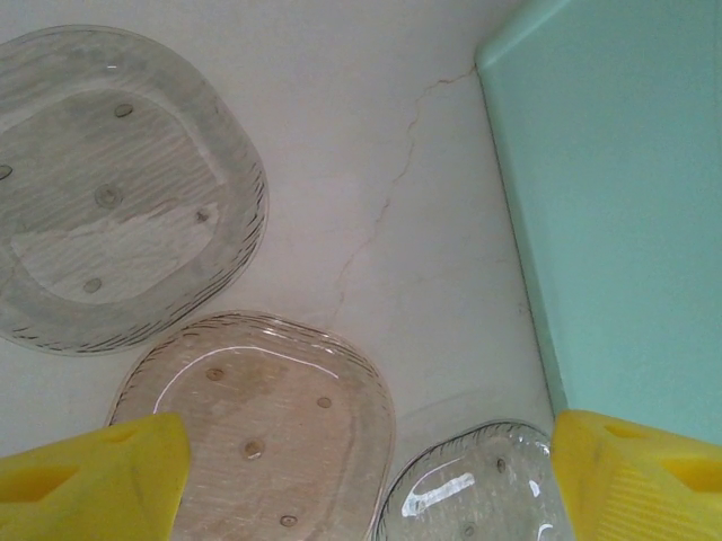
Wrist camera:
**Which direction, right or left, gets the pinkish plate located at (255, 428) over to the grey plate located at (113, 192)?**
left

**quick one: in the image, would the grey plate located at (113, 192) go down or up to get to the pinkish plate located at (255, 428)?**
down

